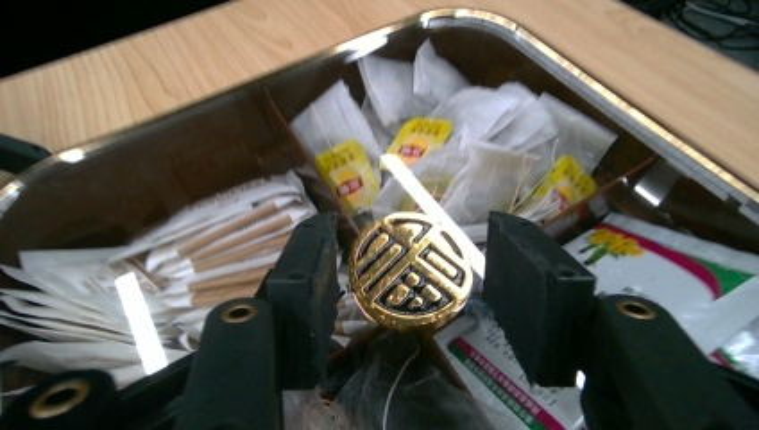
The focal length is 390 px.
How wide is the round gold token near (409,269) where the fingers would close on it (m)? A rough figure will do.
0.03 m

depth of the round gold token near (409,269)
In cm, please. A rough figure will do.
9 cm

